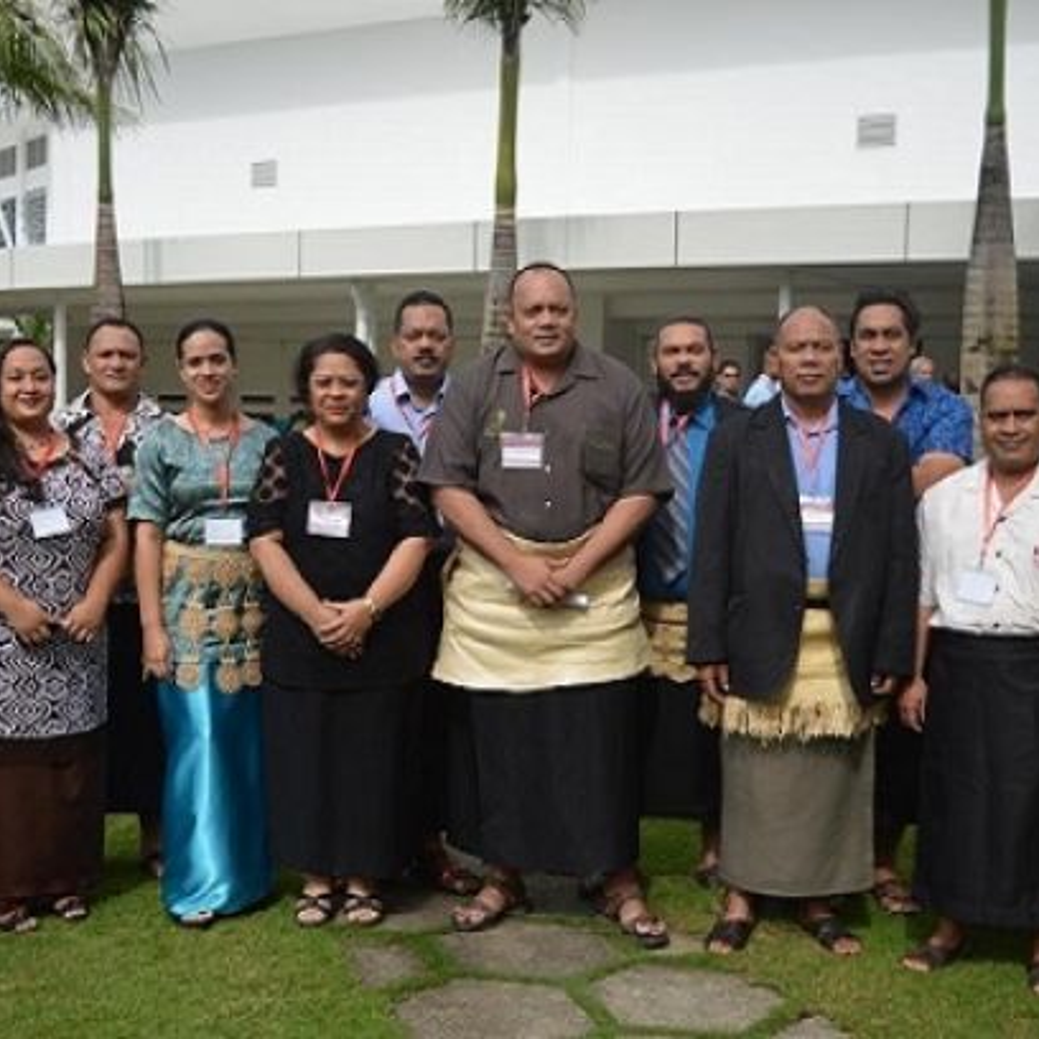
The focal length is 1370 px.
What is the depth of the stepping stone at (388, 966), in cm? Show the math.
Endpoints: (354, 966), (421, 966)
Actual size ≈ 18.0 cm
Size in pixels = 421 - 354 = 67 px
Distance from the camera = focal length · actual size / size in pixels = 1370 · 18.0 / 67 = 368.1 cm
